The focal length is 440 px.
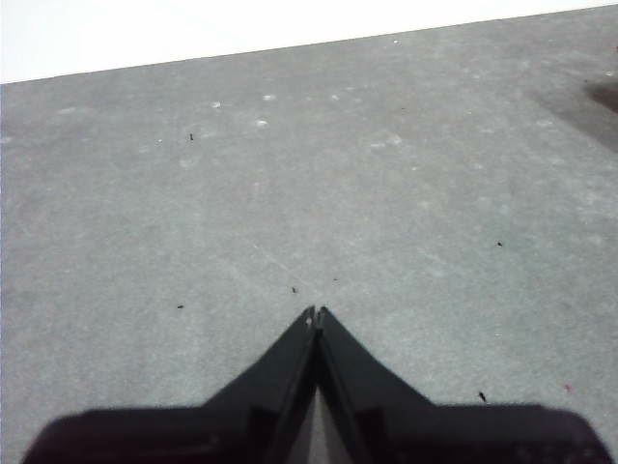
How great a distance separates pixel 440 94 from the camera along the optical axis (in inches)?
20.39

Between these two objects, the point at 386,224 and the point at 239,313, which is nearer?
the point at 239,313

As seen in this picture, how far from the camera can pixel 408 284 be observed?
28.1cm

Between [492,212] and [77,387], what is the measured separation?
298 millimetres

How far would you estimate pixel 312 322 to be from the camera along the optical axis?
0.386 feet

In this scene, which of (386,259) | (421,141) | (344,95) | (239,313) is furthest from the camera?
(344,95)

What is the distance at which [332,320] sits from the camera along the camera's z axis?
120 millimetres

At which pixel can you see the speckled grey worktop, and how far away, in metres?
[309,193], 0.371 metres

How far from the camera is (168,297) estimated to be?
11.22 inches

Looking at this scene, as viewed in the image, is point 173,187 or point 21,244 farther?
point 173,187

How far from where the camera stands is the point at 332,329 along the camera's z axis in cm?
11.4

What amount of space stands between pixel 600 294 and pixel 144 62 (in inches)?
25.84

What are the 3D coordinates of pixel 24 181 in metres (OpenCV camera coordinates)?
(-0.274, -0.048, 0.414)

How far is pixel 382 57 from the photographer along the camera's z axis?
636 mm

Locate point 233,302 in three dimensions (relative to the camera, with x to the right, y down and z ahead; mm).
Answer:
(-53, 44, 279)

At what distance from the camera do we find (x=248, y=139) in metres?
0.46

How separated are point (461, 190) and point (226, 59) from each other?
0.46 meters
